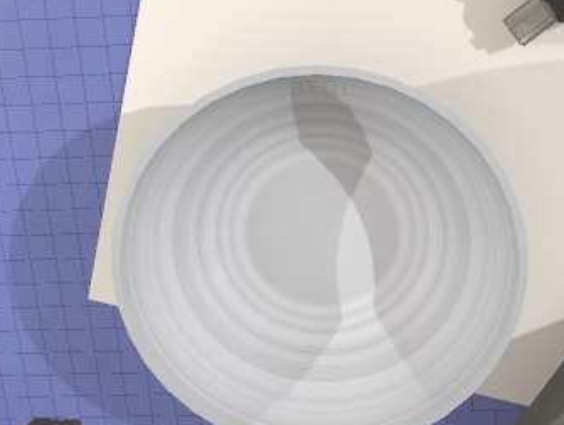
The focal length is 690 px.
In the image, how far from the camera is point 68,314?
309 mm

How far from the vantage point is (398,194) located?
272 mm

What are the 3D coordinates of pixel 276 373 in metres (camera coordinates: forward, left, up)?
(0.285, 0.002, -0.065)

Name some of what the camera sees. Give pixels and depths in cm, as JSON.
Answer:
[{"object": "bowl", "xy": [319, 258], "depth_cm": 28.4}]

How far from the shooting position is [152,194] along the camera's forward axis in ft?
0.826

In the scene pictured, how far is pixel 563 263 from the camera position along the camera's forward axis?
279mm

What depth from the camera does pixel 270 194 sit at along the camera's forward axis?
0.909 feet

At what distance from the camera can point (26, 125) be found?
0.283 meters

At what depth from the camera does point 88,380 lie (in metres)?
0.319

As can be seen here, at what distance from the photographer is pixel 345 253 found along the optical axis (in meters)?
0.282
